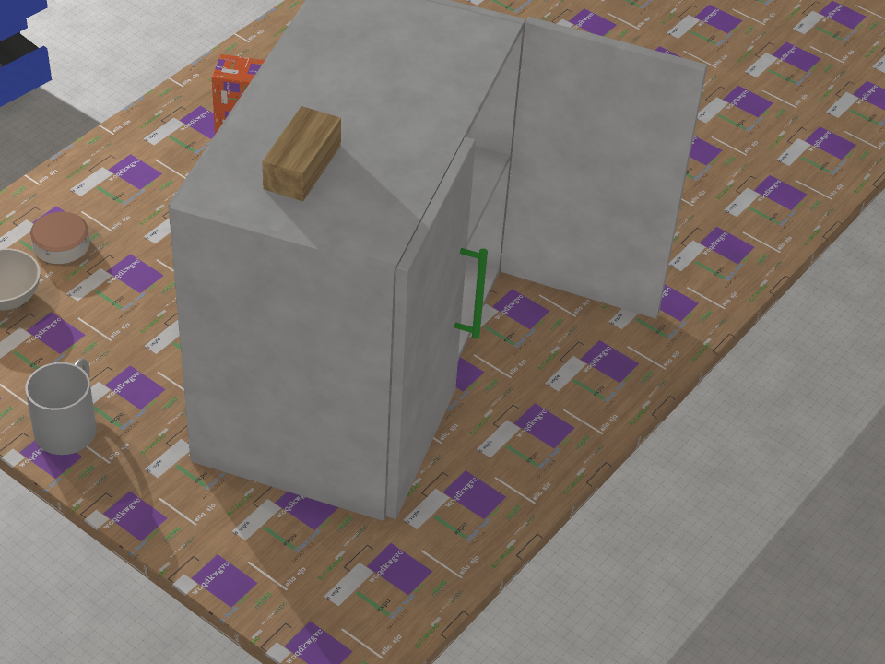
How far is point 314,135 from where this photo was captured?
2133 millimetres

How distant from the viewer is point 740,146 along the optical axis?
2.943 m

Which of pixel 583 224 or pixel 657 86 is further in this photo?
pixel 583 224

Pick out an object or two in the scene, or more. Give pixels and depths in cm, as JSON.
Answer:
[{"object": "mug", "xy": [62, 407], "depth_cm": 249.0}]

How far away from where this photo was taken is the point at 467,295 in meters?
2.666

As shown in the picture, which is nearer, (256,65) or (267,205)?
(267,205)

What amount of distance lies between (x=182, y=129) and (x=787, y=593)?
1.293 m

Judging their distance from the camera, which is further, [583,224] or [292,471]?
[583,224]

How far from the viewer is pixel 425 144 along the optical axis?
219.8 cm

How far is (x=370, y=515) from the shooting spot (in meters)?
2.390

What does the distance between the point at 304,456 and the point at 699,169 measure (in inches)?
36.01

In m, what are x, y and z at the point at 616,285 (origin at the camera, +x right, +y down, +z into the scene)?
(0.255, -0.068, 2.645)

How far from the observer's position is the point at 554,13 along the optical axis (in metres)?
3.164

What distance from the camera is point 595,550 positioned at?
3.145 m

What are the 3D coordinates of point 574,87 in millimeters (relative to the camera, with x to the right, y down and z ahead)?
(178, -329, 2419)

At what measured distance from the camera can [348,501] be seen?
93.86 inches

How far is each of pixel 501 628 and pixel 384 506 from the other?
2.403 feet

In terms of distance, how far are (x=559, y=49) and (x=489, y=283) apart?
434 mm
